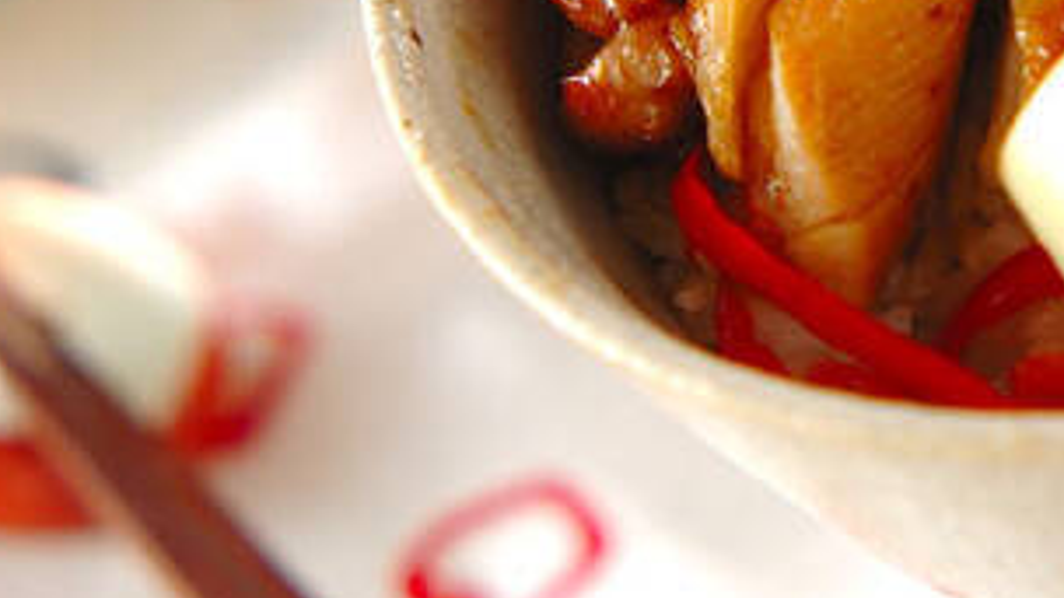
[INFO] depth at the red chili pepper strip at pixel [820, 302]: 23.8 centimetres
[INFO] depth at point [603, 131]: 24.8 centimetres
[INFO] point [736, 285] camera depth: 24.1 centimetres
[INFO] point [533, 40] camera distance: 25.8 centimetres
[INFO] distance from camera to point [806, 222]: 23.7 centimetres
